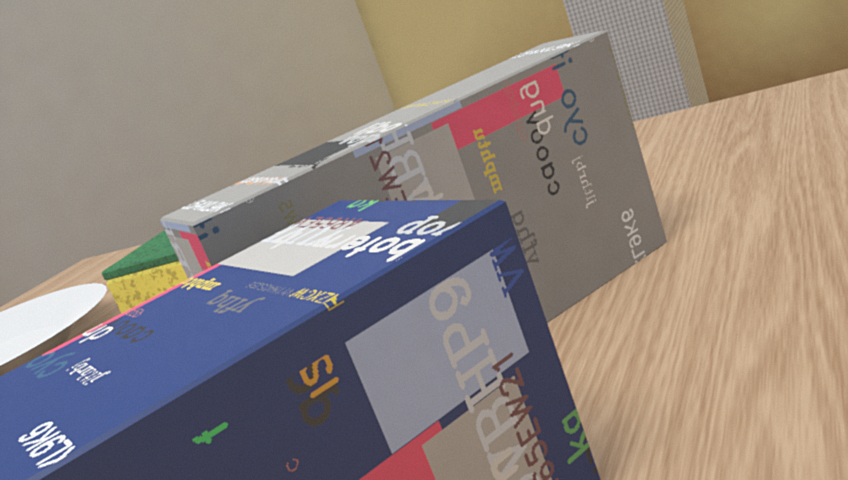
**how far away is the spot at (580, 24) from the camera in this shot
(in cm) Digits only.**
262.7

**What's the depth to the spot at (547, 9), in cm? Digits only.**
372.4

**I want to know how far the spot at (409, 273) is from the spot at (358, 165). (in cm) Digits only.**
9.5

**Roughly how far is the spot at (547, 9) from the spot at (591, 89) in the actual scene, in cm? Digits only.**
360.3

